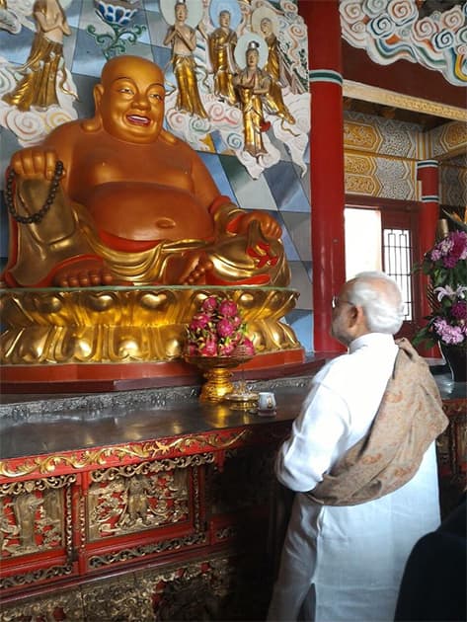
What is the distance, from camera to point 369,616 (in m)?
1.35

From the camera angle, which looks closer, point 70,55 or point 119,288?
point 119,288

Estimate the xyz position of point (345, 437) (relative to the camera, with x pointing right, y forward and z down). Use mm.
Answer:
(251, 1262, 285)

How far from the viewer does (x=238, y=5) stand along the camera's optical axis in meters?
4.05

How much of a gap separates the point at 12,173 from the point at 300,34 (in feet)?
8.30

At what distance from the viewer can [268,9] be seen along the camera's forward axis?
13.5ft

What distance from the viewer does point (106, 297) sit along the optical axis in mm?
2527

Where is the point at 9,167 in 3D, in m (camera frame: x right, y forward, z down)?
(-1.13, 2.83, -0.72)

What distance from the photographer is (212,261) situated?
2.82 meters

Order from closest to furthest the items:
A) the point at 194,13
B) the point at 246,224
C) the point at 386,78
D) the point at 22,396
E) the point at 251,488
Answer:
1. the point at 251,488
2. the point at 22,396
3. the point at 246,224
4. the point at 194,13
5. the point at 386,78

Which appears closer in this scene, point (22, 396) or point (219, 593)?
point (219, 593)

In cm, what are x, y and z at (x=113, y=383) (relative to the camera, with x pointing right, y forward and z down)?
(-51, 238, 31)

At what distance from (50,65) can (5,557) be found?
9.63 feet

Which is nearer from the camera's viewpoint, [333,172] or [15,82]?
[15,82]

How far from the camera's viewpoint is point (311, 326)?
4172 millimetres

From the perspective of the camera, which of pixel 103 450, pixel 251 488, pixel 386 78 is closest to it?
pixel 103 450

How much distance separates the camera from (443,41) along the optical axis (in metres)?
4.43

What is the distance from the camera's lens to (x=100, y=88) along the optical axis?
329cm

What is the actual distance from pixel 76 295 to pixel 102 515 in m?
1.18

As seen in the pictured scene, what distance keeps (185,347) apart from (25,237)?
1.00 meters

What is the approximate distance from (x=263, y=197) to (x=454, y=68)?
75.2 inches

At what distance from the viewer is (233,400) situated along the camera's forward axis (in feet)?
7.38

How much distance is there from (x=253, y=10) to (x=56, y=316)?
2.82m
